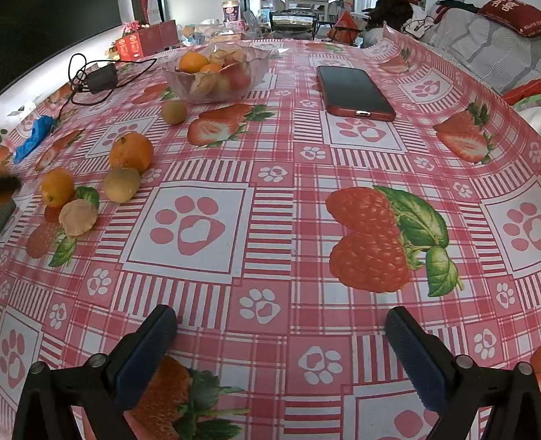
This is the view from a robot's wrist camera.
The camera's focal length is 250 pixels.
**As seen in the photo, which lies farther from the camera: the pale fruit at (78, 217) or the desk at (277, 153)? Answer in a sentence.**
As for the pale fruit at (78, 217) and the desk at (277, 153), the farther away is the desk.

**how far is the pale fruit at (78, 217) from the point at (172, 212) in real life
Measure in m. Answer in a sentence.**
Going straight from the point at (172, 212) to the pale fruit at (78, 217) covers 0.072 m.

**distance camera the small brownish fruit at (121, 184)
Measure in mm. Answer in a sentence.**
The small brownish fruit at (121, 184) is at a depth of 149 mm.

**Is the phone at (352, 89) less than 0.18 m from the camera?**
no

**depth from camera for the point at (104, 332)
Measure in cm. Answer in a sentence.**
The point at (104, 332) lies at roughly 10.2 cm from the camera.

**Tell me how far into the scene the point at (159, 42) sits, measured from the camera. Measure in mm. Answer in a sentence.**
The estimated depth of the point at (159, 42) from the camera is 1965 mm.

